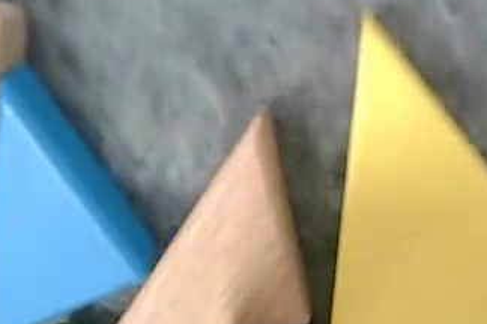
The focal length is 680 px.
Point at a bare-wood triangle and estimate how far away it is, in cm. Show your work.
Position in the image: (220, 254)
Edge pixels: (179, 228), (310, 314)
Span in the image = sqrt((310 - 179)**2 + (314 - 228)**2) = 157 px
Real span ~ 2.4 cm
Depth = focal length * real span / span in the image = 680 * 2.4 / 157 = 10.4 cm
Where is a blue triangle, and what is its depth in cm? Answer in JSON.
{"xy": [48, 224], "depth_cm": 10.0}
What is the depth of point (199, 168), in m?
0.104
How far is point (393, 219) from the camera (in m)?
0.100
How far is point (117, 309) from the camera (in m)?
0.116
